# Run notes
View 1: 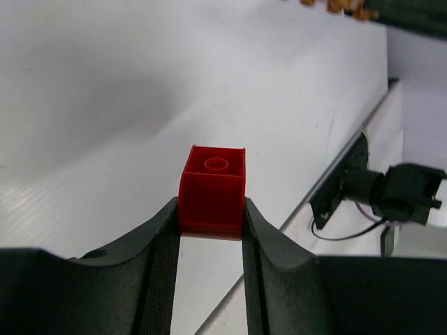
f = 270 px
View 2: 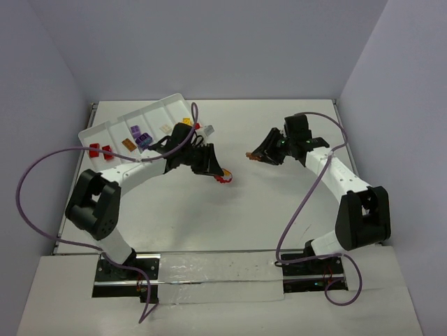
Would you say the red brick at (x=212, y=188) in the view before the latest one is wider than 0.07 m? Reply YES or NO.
NO
